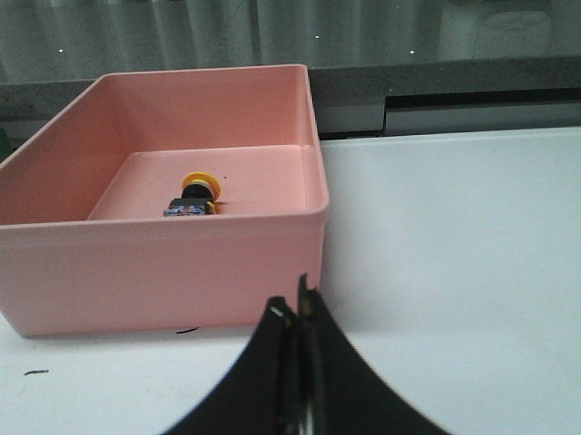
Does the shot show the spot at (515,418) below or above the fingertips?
below
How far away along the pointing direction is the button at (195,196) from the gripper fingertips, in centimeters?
30.0
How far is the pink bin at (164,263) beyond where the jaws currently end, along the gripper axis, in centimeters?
15.3
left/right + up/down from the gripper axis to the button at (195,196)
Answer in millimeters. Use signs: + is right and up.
[-92, -67]
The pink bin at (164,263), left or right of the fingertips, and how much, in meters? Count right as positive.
-0.081
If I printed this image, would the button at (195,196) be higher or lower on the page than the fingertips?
higher
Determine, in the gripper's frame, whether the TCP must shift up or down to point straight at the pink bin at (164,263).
down
